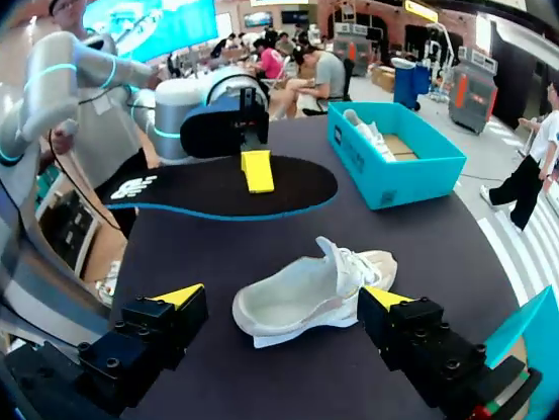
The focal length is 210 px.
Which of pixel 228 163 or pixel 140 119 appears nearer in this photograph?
pixel 228 163

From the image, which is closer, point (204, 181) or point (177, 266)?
point (204, 181)

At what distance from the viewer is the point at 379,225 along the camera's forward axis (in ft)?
1.484

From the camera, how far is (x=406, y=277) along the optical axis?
35.7 cm

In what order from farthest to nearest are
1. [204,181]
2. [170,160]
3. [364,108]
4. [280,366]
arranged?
1. [364,108]
2. [170,160]
3. [280,366]
4. [204,181]

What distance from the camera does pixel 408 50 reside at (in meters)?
4.147

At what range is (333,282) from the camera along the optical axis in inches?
11.42

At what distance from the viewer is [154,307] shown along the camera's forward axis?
6.7 centimetres

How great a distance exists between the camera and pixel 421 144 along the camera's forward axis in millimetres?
579

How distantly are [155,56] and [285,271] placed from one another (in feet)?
4.748

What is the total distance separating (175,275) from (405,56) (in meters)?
7.352

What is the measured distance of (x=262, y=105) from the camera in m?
0.224

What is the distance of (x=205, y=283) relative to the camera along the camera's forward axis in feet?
1.281

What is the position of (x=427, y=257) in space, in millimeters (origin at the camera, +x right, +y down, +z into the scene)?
(323, 104, 377)

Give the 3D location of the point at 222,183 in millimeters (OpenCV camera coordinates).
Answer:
(-51, -24, 188)

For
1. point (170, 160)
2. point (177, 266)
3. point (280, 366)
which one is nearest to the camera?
point (280, 366)

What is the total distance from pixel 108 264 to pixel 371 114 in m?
1.992

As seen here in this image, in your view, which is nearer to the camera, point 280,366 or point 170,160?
point 280,366

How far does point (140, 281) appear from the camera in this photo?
15.47 inches

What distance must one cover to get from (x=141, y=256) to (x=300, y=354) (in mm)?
426

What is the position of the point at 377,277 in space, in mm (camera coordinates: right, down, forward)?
(153, 106, 297)

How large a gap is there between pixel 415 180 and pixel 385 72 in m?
4.719

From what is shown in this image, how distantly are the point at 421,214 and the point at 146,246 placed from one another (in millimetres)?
709
